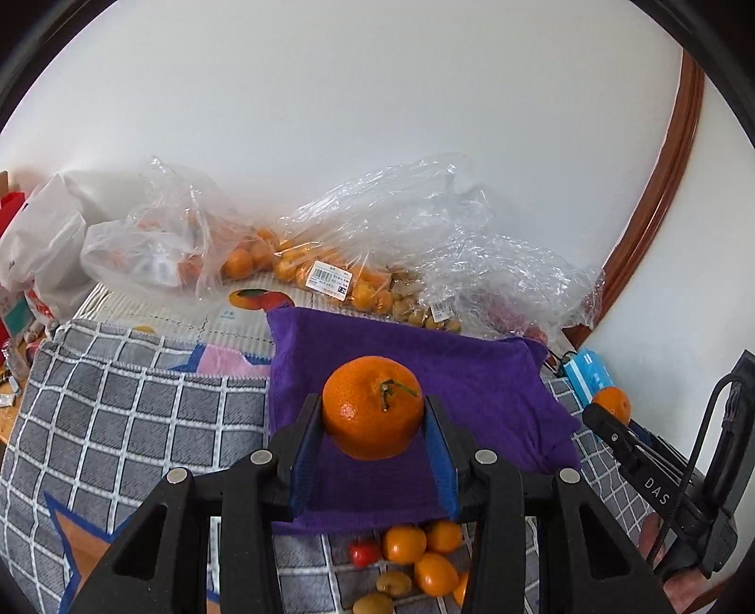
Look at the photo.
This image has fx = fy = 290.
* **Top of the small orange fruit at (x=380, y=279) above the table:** 4 cm
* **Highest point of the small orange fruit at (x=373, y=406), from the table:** 15 cm
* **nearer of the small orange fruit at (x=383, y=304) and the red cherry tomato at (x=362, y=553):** the red cherry tomato
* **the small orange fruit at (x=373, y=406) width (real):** 4 cm
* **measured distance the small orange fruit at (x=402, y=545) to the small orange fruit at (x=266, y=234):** 39 cm
